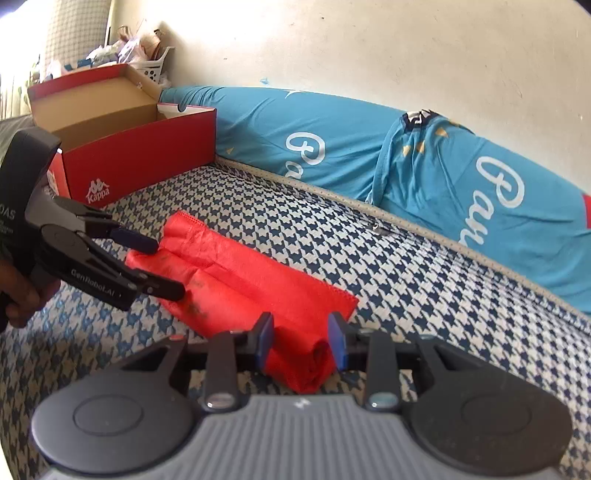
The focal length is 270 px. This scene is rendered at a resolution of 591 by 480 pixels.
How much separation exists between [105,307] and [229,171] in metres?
0.394

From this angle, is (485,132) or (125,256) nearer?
(125,256)

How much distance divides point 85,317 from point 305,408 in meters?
0.256

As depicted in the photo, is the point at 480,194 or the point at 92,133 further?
the point at 92,133

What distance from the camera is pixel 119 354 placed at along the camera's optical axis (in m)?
0.177

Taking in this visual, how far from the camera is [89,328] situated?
188mm

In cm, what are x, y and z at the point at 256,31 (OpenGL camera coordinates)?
(-11.2, 54.8, -50.3)

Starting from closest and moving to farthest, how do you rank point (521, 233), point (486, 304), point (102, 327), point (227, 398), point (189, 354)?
point (227, 398) → point (189, 354) → point (102, 327) → point (486, 304) → point (521, 233)

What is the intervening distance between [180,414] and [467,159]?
41.4 centimetres

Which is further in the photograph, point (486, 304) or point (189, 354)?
point (486, 304)

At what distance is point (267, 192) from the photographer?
451 mm

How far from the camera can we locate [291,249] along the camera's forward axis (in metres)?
0.319

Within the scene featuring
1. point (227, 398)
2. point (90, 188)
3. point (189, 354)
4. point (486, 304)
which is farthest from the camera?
point (90, 188)

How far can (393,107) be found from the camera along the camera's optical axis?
1.392ft

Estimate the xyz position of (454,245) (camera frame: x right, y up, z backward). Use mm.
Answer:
(205, 12, -331)

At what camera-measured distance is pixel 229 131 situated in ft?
1.750

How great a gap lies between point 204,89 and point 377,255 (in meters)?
0.607

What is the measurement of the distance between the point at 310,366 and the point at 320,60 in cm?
55.5

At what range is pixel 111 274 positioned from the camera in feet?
0.495

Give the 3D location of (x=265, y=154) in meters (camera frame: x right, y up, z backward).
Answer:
(-0.072, 0.192, -0.498)

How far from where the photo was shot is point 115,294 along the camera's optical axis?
0.146 meters

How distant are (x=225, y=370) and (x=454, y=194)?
14.76 inches

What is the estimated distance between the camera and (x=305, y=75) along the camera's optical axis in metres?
0.493
